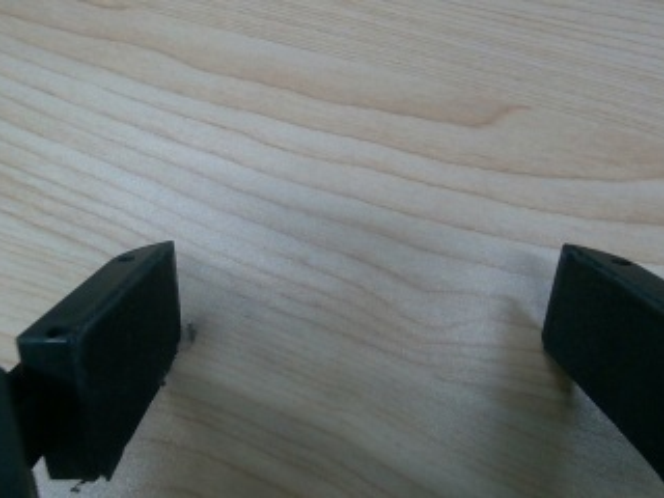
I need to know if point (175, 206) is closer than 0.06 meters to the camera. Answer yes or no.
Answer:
No
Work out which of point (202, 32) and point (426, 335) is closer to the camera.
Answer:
point (426, 335)
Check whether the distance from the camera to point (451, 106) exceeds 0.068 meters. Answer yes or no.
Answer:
Yes
